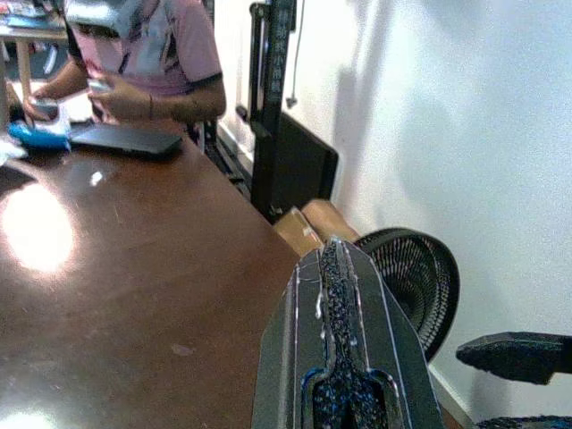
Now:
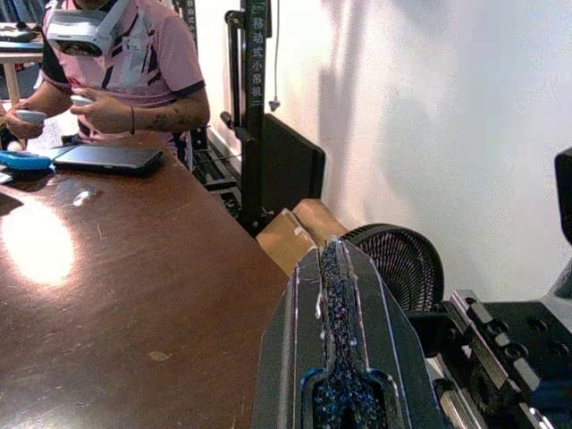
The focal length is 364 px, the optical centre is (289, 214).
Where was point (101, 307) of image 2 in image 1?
[119, 293]
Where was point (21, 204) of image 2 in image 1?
[36, 181]
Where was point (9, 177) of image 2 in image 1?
[25, 153]
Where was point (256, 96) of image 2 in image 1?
[274, 91]
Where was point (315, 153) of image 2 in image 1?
[329, 154]
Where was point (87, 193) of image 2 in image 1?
[103, 175]
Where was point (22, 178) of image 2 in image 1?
[38, 155]
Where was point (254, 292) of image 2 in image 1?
[280, 288]
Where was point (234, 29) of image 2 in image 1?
[258, 21]
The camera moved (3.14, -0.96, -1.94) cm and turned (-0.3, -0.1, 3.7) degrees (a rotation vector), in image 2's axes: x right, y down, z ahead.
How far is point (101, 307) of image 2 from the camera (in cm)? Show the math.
In image 1: (119, 293)
Lens distortion: small
Without the rotation = (119, 293) rotated by (0.3, 0.1, -3.7) degrees = (125, 302)
Disparity in x = 125 − 101 = 24 px
Pixels from centre = 125 − 289 = -164 px
Depth = (focal length × move right − pixels from centre × move ahead) ÷ disparity = (364 × 3.14 − (-164) × (-1.94)) ÷ 24 = (1142.96 − 318.16) ÷ 24 = 824.8 ÷ 24 = 34.4 cm
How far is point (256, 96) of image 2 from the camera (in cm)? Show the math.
In image 1: (274, 91)
Lens distortion: small
Without the rotation = (274, 91) rotated by (0.3, 0.1, -3.7) degrees = (267, 90)
Disparity in x = 267 − 256 = 11 px
Pixels from centre = 267 − 289 = -22 px
Depth = (focal length × move right − pixels from centre × move ahead) ÷ disparity = (364 × 3.14 − (-22) × (-1.94)) ÷ 11 = (1142.96 − 42.68) ÷ 11 = 1100.28 ÷ 11 = 100.0 cm
